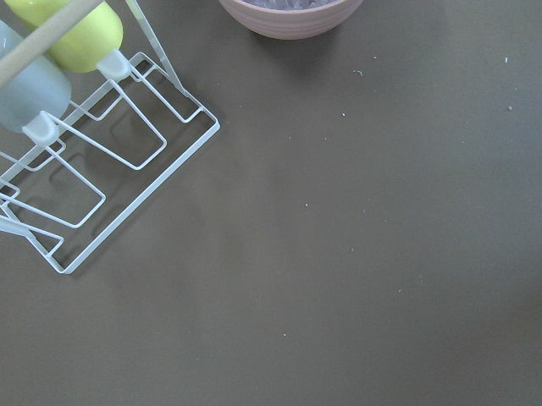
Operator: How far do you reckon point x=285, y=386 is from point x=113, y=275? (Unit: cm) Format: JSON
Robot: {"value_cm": 20.5}
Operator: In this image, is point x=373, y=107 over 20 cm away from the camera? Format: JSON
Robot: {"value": true}
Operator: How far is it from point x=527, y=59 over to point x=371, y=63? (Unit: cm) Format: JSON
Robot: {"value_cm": 17.4}
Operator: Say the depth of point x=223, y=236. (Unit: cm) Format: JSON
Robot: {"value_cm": 41.1}
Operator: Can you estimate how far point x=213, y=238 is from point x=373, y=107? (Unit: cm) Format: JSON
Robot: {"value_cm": 22.5}
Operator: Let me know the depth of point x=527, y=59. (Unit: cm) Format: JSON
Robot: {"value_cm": 44.1}
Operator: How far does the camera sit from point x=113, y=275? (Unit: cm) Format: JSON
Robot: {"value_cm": 40.7}
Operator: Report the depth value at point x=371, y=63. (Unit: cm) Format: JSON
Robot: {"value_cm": 44.8}
